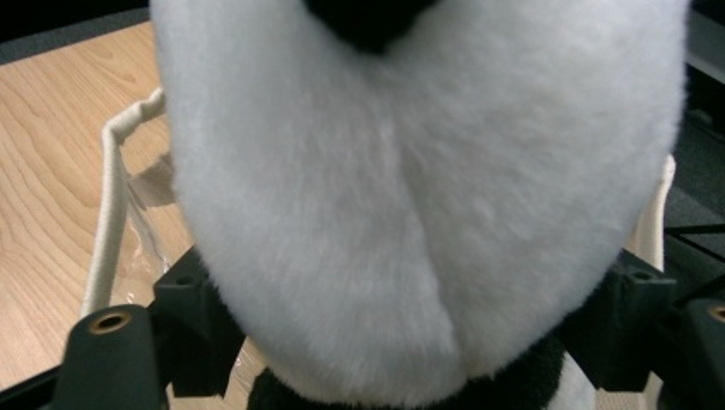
Prompt: I need to know: is the spot at pixel (50, 240) nearer the camera than the spot at pixel (77, 96) is?
[1] Yes
[2] No
Response: [1]

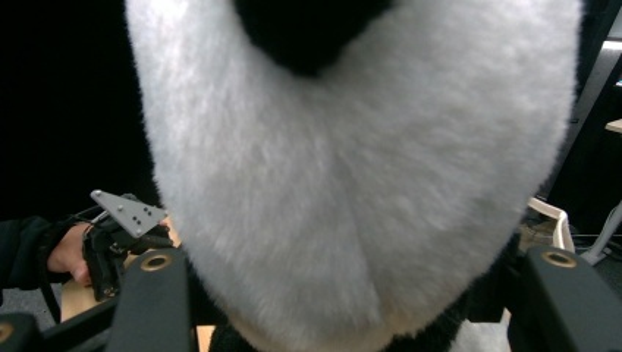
Prompt: I need to know: is the spot at pixel (123, 203) nearer the camera than the spot at pixel (594, 169) is?
[1] Yes
[2] No
Response: [1]

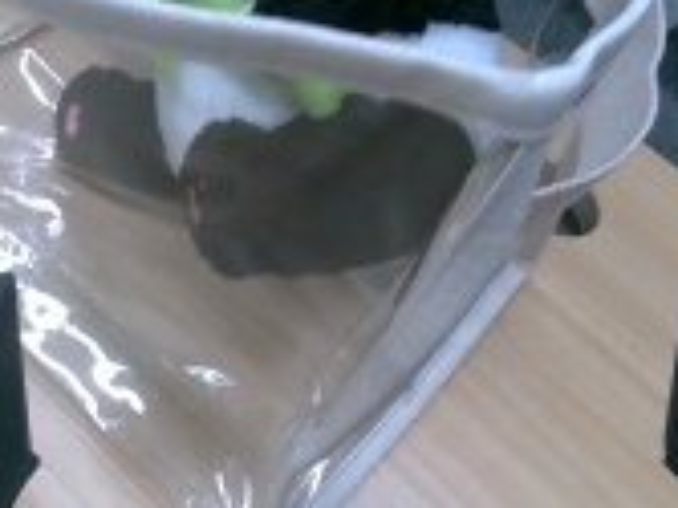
Prompt: I need to know: is the spot at pixel (119, 249) nearer the camera than the spot at pixel (233, 237) is?
[1] Yes
[2] No
Response: [2]

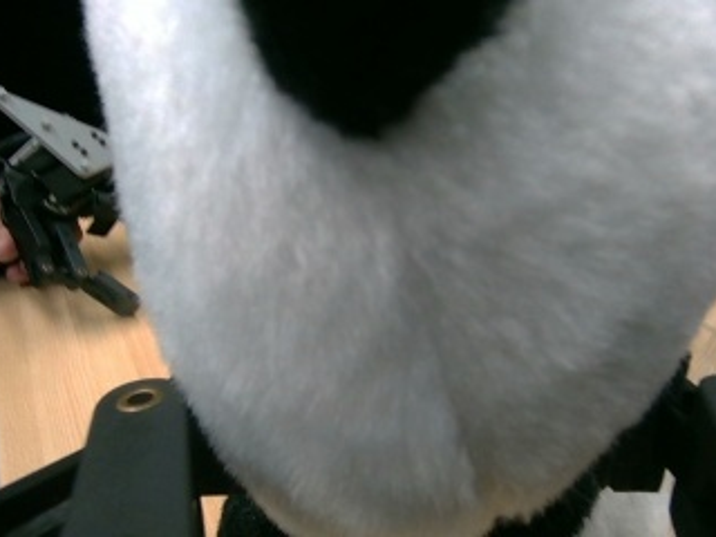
Prompt: I need to know: is the spot at pixel (41, 173) nearer the camera than the spot at pixel (390, 394) is?
[1] No
[2] Yes
Response: [1]

